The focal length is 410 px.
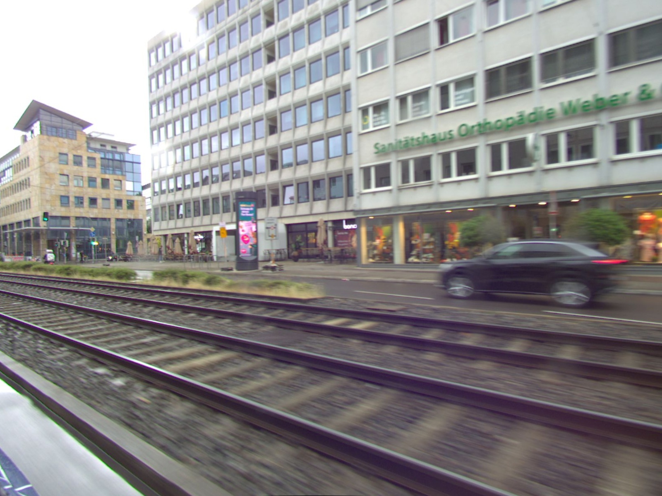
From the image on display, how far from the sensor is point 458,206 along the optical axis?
19.8m

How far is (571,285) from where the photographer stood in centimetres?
938

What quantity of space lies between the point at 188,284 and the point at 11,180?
81.5 meters

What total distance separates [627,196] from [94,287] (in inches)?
838

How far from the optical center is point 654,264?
860 centimetres

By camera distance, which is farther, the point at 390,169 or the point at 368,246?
the point at 390,169

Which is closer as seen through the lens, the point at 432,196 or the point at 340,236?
the point at 432,196

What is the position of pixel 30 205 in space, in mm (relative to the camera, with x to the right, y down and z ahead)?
(-48519, -6658, 65100)

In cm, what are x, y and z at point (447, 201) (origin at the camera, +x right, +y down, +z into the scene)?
(571, -223, 2041)

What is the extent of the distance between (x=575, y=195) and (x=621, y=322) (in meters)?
10.6

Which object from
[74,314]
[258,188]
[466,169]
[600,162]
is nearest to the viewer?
[74,314]

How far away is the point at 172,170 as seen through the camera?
50261 mm

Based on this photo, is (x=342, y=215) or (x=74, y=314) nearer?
(x=74, y=314)

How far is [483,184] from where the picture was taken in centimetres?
1924

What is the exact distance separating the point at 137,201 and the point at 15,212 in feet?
69.4

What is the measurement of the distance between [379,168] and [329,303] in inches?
646

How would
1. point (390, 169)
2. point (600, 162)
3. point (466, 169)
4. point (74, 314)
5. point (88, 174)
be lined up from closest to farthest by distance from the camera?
point (74, 314)
point (600, 162)
point (466, 169)
point (390, 169)
point (88, 174)

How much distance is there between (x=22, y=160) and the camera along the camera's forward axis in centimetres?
6814

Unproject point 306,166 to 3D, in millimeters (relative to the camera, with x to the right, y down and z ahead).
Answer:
(-2165, -6949, 36117)

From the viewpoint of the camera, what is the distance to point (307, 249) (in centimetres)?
3674

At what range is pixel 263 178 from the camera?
3961cm

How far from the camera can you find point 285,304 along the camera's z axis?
10.7m

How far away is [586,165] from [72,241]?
71.3m
